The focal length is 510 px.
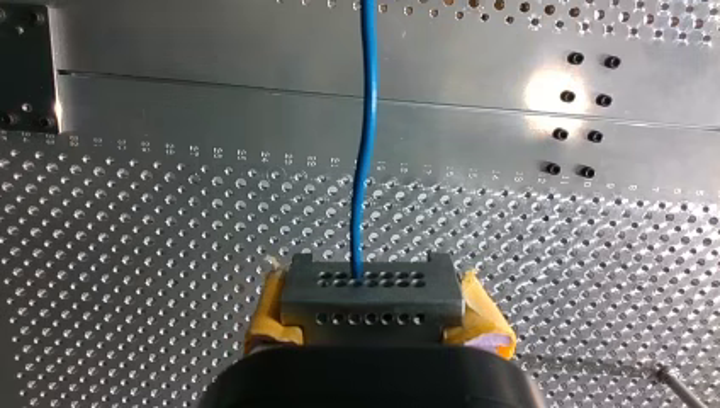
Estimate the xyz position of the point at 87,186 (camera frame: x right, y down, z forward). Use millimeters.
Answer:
(-238, -28, 445)

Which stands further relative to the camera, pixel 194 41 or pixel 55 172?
pixel 55 172

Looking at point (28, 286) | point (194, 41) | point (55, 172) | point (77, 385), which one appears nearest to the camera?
point (194, 41)

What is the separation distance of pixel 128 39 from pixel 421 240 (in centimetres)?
29.4

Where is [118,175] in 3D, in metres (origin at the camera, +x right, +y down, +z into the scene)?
(-0.210, -0.036, 0.442)

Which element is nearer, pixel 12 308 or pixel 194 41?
pixel 194 41

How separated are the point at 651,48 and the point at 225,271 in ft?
1.33

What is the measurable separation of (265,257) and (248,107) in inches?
5.27

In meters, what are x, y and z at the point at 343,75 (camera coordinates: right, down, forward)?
(-0.015, -0.116, 0.417)

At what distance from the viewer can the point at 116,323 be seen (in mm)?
485

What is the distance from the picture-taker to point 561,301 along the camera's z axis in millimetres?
481

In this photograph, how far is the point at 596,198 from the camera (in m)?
0.45

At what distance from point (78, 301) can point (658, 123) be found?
1.762 feet

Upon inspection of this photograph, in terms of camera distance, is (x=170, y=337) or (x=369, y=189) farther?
(x=170, y=337)

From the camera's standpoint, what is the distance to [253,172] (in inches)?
17.41

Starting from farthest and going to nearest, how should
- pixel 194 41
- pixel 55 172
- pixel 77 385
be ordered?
pixel 77 385 > pixel 55 172 > pixel 194 41

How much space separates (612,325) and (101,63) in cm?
50.8

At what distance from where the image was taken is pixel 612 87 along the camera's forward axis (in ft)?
1.38

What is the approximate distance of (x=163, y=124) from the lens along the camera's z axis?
0.43 m

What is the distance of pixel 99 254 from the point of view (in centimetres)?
46.3

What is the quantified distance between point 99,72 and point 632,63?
0.43m

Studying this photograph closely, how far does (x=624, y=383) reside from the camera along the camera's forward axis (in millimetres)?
508

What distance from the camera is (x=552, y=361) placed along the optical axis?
50.0 cm
